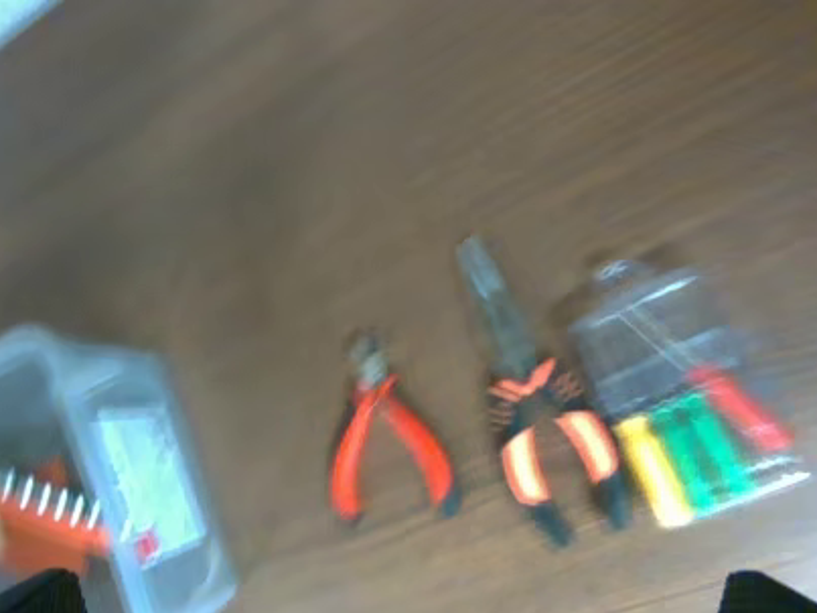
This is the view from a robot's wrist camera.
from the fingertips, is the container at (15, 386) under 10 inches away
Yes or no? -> No
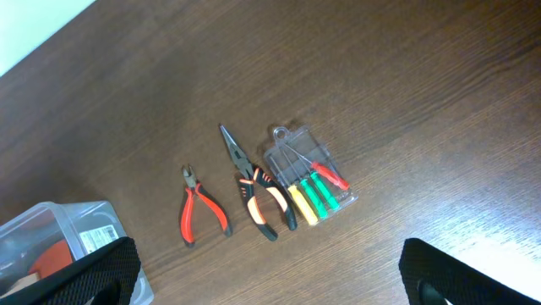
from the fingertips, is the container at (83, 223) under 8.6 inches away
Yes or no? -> No
